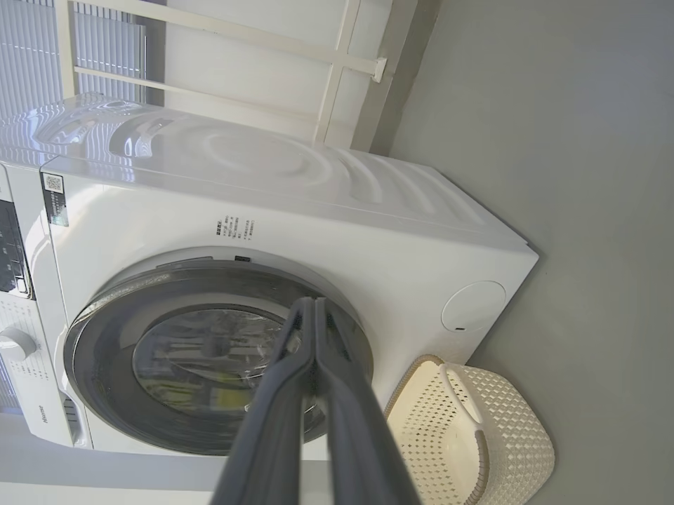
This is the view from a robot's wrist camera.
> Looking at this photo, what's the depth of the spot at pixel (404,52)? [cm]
104.9 centimetres
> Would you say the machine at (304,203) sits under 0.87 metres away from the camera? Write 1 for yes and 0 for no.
1
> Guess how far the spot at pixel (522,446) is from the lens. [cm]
42.7 centimetres
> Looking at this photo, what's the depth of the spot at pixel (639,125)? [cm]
44.4 centimetres
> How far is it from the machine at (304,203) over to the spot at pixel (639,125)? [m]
0.424 metres
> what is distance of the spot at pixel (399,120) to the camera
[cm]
116.8 centimetres
